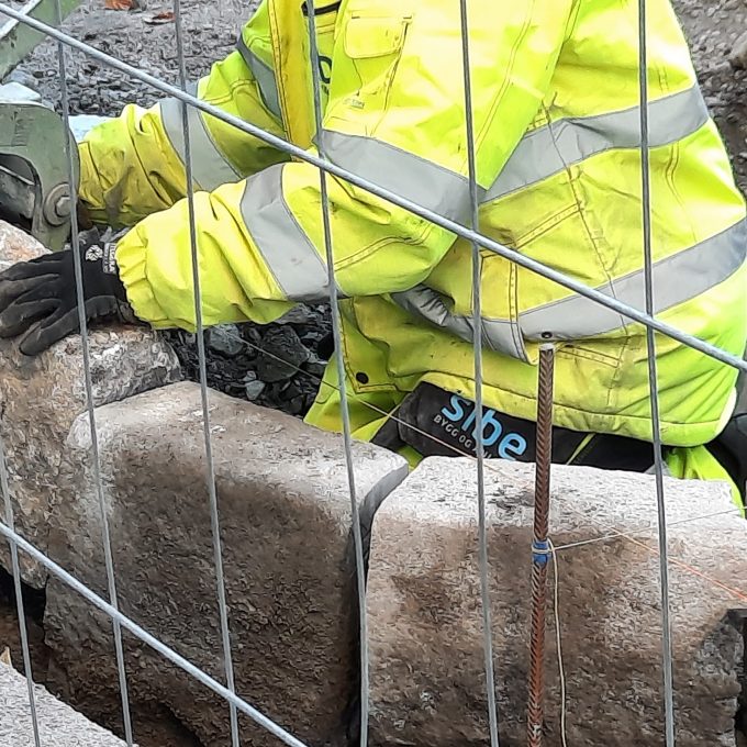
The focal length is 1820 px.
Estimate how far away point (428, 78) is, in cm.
195.1
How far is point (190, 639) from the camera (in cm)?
220.4
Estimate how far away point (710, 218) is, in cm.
222.0
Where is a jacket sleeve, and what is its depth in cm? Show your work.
Location: (158, 148)
Opposite edges: (79, 194), (264, 102)
Size in the image = sqrt((264 - 79)^2 + (194 - 102)^2) = 207 px
Physical size: about 29.7 cm
Depth = focal length * physical size / size in the image = 1820 * 29.7 / 207 = 261.1 cm
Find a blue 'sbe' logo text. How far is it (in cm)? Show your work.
Location: (489, 427)
Opposite edges: (449, 403), (523, 453)
Size in the image = sqrt((523 - 449)^2 + (453 - 403)^2) = 89 px
Physical size: about 11.2 cm
Depth = focal length * physical size / size in the image = 1820 * 11.2 / 89 = 229.0 cm
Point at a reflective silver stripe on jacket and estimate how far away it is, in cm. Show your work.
Location: (590, 313)
Opposite edges: (402, 307), (742, 264)
Size in the image = sqrt((742 - 402)^2 + (307 - 264)^2) = 343 px
Physical size: about 41.6 cm
Depth = focal length * physical size / size in the image = 1820 * 41.6 / 343 = 220.7 cm
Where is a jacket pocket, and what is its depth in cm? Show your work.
Location: (366, 66)
Opposite edges: (356, 127), (379, 14)
Size in the image = sqrt((379 - 356)^2 + (127 - 14)^2) = 115 px
Physical size: about 12.8 cm
Depth = focal length * physical size / size in the image = 1820 * 12.8 / 115 = 202.6 cm
